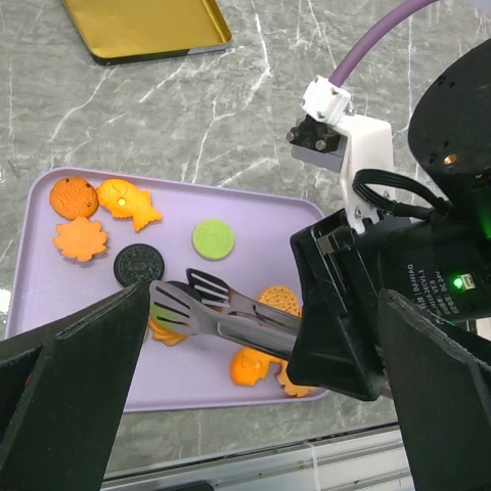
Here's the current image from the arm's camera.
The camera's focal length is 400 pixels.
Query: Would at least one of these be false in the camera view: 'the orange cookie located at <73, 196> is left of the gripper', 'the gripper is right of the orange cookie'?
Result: No
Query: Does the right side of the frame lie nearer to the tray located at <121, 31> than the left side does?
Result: No
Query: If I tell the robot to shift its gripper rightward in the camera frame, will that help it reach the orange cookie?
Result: No
